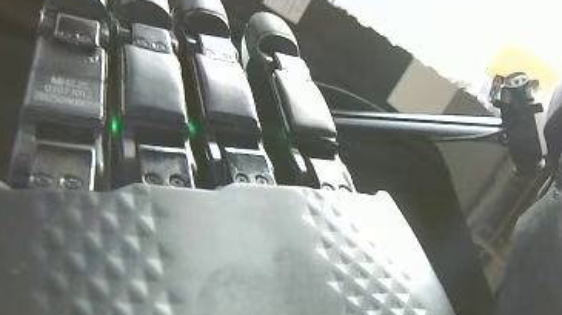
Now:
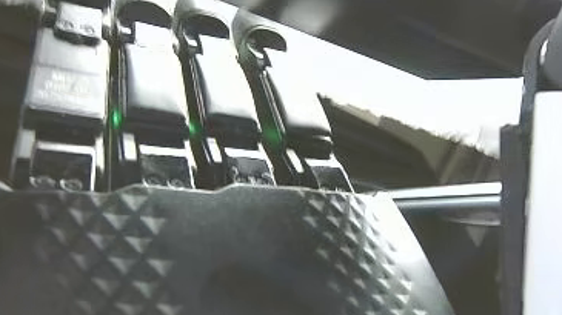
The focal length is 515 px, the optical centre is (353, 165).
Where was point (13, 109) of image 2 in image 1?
out of view
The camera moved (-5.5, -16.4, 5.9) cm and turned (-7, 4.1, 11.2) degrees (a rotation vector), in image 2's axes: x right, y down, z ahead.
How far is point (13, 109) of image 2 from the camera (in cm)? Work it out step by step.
In image 1: out of view, so can't triangulate
Estimated depth ≈ 58.4 cm
